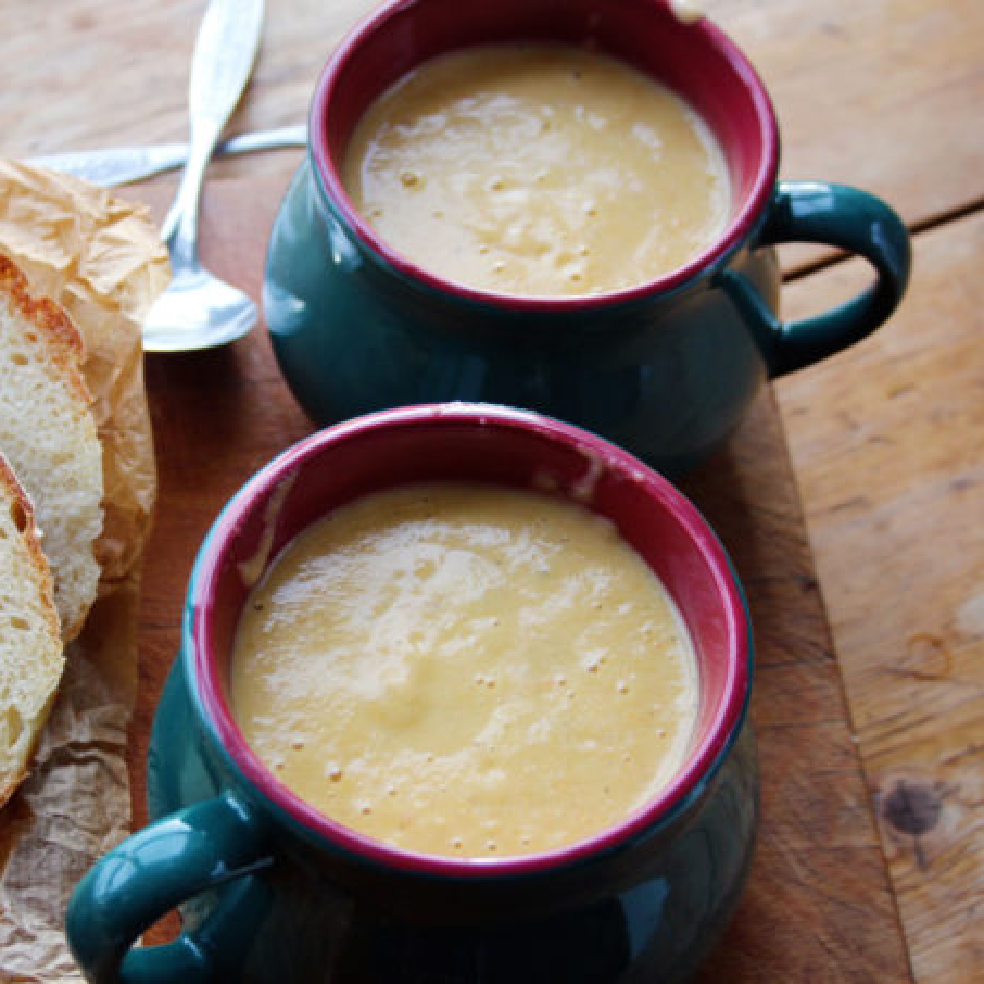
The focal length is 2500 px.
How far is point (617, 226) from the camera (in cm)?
56.4
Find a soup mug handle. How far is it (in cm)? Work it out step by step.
Pixel: (826, 229)
Opposite edges: (770, 374), (867, 194)
Apparent span = sqrt((867 - 770)**2 + (374 - 194)**2) = 204 px
Real span ~ 4.6 cm
Distance from the camera = focal length * real span / apparent span = 2500 * 4.6 / 204 = 56.4 cm
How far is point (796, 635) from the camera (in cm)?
58.5
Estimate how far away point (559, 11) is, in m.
0.590
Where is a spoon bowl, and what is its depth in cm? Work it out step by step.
Pixel: (198, 313)
Opposite edges: (144, 326), (253, 300)
Apparent span = sqrt((253 - 144)**2 + (326 - 300)**2) = 112 px
Real span ~ 2.8 cm
Distance from the camera = focal length * real span / apparent span = 2500 * 2.8 / 112 = 62.5 cm
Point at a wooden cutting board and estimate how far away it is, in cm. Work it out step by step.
Pixel: (743, 507)
Opposite edges: (124, 194), (906, 963)
Apparent span = sqrt((906 - 124)**2 + (963 - 194)**2) = 1097 px
Real span ~ 25.6 cm
Distance from the camera = focal length * real span / apparent span = 2500 * 25.6 / 1097 = 58.3 cm
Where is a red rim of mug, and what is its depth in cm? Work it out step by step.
Pixel: (570, 444)
Opposite edges: (192, 596), (748, 674)
Apparent span = sqrt((748 - 192)**2 + (674 - 596)**2) = 561 px
Real span ~ 10.7 cm
Distance from the camera = focal length * real span / apparent span = 2500 * 10.7 / 561 = 47.7 cm
